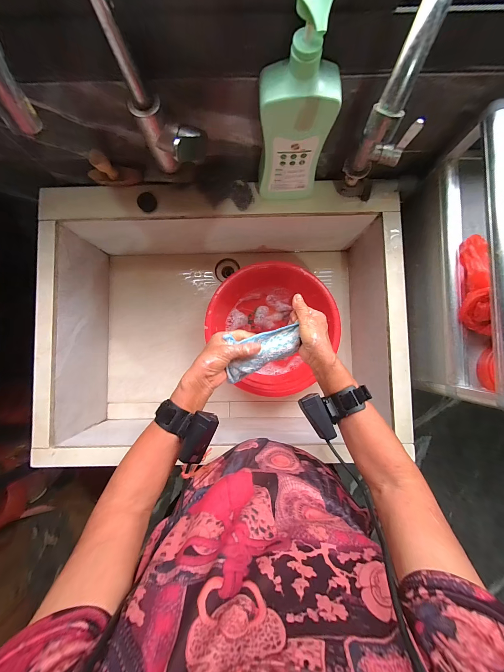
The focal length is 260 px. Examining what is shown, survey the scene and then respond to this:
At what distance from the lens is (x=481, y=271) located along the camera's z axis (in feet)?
1.315

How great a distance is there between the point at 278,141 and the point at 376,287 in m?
0.340

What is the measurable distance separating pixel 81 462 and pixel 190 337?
0.355 metres

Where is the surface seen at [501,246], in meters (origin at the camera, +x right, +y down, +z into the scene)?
(0.339, -0.122, 0.352)

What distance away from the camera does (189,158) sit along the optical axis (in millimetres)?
410

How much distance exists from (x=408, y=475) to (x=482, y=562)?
1.697 metres

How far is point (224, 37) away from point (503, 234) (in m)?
0.450

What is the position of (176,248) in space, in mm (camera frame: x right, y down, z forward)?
(-200, -231, 685)

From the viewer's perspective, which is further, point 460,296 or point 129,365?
point 129,365

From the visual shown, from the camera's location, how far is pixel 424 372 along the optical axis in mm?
516

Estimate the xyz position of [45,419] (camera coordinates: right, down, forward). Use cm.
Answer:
(-39.4, 15.9, 49.3)

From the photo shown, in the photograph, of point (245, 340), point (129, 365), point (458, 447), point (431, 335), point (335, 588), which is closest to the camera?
point (335, 588)

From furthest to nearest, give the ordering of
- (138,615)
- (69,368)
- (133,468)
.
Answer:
1. (69,368)
2. (133,468)
3. (138,615)

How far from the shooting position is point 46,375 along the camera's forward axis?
0.501 meters

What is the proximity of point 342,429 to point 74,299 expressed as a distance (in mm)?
600

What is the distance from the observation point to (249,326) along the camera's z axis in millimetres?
684

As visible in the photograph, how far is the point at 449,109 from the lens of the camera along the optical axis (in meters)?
0.418

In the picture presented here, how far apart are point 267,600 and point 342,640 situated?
0.056 metres

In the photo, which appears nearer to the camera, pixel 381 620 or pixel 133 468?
pixel 381 620

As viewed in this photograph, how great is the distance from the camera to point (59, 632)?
7.21 inches

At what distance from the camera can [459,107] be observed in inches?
16.25

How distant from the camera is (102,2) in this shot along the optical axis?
0.251 m

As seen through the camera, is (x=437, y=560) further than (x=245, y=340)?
No
